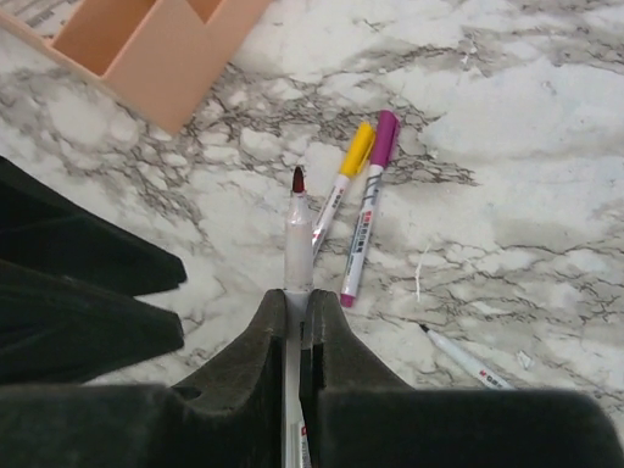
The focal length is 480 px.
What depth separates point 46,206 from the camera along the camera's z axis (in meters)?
0.169

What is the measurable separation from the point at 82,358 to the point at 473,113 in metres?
0.285

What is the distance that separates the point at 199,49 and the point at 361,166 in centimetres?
15.8

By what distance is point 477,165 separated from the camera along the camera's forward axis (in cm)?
32.1

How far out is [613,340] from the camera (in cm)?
27.1

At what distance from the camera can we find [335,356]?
0.091 m

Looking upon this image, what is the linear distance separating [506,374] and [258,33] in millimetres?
324

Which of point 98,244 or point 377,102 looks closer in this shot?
point 98,244

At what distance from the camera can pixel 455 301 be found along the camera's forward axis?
30.3cm

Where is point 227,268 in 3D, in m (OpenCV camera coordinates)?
(-0.063, 0.026, 0.358)

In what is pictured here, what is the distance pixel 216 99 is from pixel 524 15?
24.4 centimetres

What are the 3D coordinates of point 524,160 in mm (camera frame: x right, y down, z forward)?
(140, -49, 313)

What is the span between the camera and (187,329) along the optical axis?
0.355 metres

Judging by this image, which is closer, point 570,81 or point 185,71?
point 570,81

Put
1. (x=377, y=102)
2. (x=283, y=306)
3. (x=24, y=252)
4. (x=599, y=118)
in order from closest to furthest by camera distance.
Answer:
1. (x=283, y=306)
2. (x=24, y=252)
3. (x=599, y=118)
4. (x=377, y=102)

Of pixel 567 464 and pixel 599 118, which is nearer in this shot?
pixel 567 464

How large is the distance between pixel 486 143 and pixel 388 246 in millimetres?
97

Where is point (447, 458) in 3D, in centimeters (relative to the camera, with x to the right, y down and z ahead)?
(0.9, 1.5, 3.1)

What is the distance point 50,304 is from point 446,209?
0.813ft

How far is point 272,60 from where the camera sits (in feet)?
1.291

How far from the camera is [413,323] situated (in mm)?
308

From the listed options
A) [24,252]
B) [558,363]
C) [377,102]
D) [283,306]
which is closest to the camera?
[283,306]

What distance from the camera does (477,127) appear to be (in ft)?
1.076
